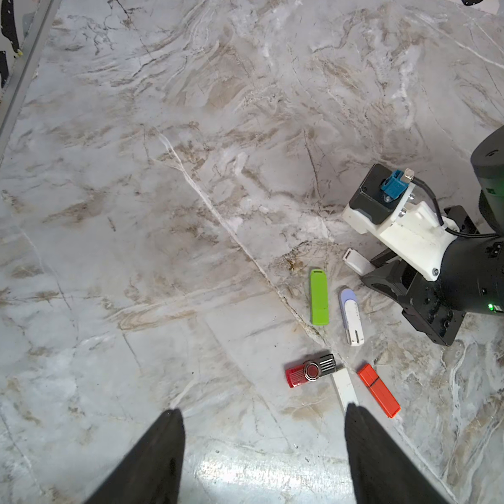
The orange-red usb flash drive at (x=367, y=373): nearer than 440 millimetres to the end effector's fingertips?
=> Yes
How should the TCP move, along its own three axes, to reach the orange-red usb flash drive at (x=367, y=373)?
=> Right by 109 millimetres, then down by 150 millimetres, then forward by 158 millimetres
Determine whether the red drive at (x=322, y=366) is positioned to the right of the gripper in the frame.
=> Yes
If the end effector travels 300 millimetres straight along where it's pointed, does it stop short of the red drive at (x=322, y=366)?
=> No
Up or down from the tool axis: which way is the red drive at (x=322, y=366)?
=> Down
